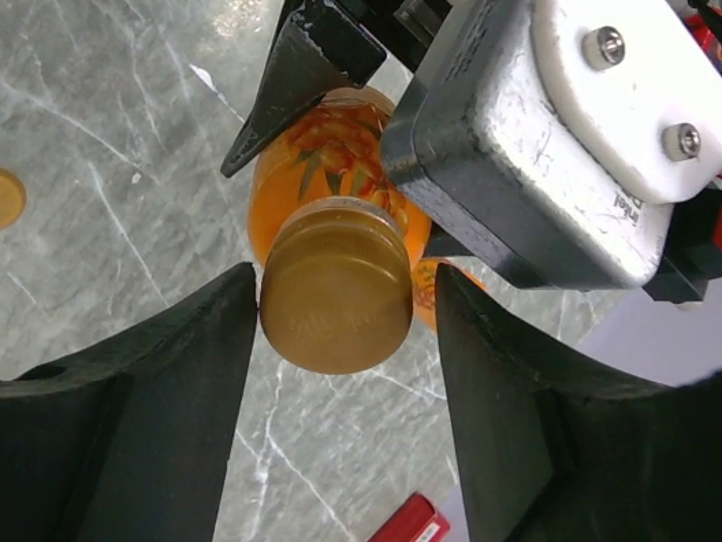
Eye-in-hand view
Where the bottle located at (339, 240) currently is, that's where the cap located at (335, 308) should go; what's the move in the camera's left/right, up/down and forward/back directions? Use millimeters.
Right by 1 mm, up by 17 mm, back by 1 mm
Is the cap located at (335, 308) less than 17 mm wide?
Nope
